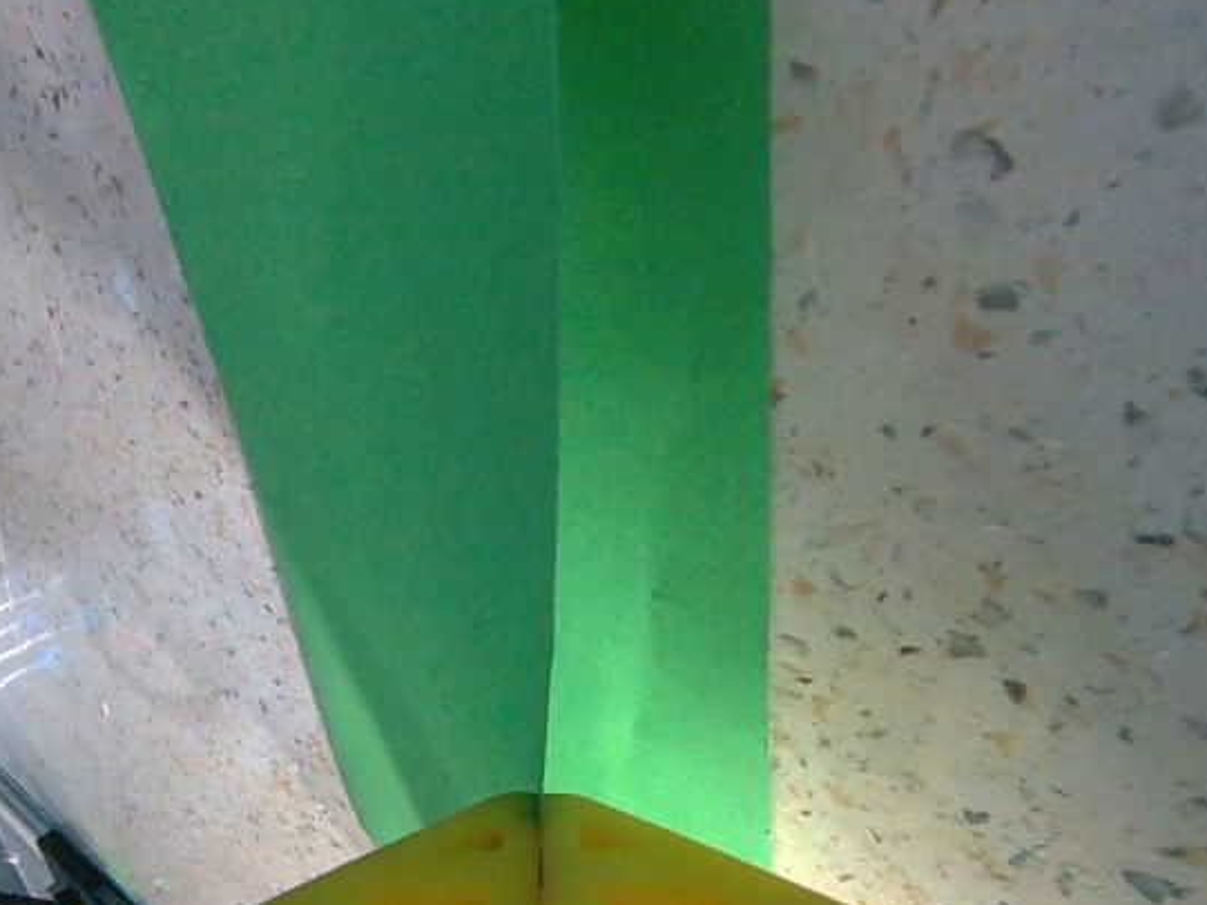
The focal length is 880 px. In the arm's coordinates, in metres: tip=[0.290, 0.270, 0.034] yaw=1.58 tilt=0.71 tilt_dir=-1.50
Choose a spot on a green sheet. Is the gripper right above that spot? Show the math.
Green sheet: pixel (465, 201)
Where the gripper would land: (666, 722)
Error right in the image ~ -0.027 m
Error up in the image ~ 0.060 m
Image right, in the arm's axes = (cos(yaw), sin(yaw)) = (cos(1.58), sin(1.58)) = (-0.009, 1.000)
Image up, in the arm's axes = (-sin(yaw), cos(yaw)) = (-1.000, -0.009)
Move = error right * image right + error up * image up = -0.027 * (-0.009, 1.000) + 0.060 * (-1.000, -0.009) = (-0.060, -0.028) m
Goal = tip + move = (0.290, 0.270) + (-0.060, -0.028) = (0.230, 0.242) m
Distance to move = sqrt((-0.060)**2 + (-0.028)**2) = 0.066 m
Lined up (within 0.02 m)? 0.066 >= 0.02, so no
